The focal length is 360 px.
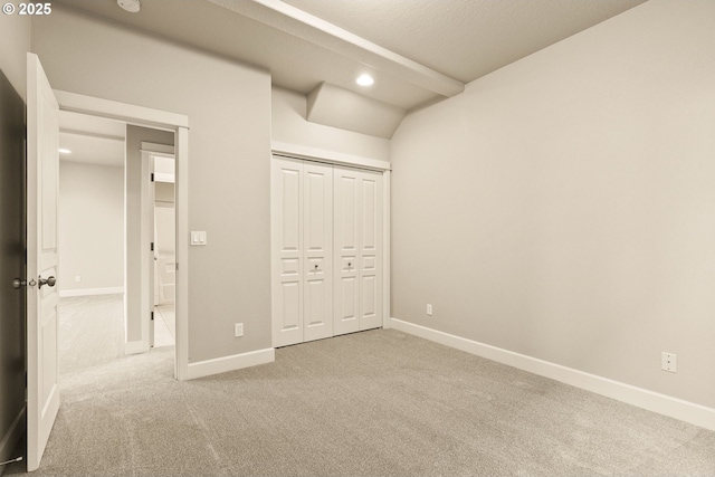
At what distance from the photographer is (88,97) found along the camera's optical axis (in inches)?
98.1

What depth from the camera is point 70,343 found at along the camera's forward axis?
152 inches

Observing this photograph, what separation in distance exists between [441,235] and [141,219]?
125 inches

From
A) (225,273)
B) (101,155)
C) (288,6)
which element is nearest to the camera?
(288,6)

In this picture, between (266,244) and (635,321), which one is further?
(266,244)

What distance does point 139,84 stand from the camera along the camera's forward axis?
269 cm

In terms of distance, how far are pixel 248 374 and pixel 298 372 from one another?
0.42m

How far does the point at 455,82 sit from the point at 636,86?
1544 mm

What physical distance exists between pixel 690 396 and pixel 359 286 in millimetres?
3015

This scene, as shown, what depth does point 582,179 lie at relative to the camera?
279 centimetres

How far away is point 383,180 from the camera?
15.0 feet

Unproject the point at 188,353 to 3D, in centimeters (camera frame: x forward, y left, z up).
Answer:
(289, 137, -93)

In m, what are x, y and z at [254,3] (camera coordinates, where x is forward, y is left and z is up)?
(2.35, 0.68, 1.55)

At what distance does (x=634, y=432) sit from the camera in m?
2.12

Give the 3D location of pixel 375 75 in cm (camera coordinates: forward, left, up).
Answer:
(344, -18, 157)

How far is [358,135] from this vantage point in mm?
4312

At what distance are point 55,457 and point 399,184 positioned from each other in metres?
3.80

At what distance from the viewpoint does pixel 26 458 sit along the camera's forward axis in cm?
181

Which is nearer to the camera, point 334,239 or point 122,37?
point 122,37

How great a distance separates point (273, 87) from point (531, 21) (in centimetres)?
238

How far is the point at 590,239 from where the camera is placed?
2.75 meters

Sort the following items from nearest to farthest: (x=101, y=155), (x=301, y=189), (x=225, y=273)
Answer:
(x=225, y=273) < (x=301, y=189) < (x=101, y=155)

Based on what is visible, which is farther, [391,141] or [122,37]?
[391,141]
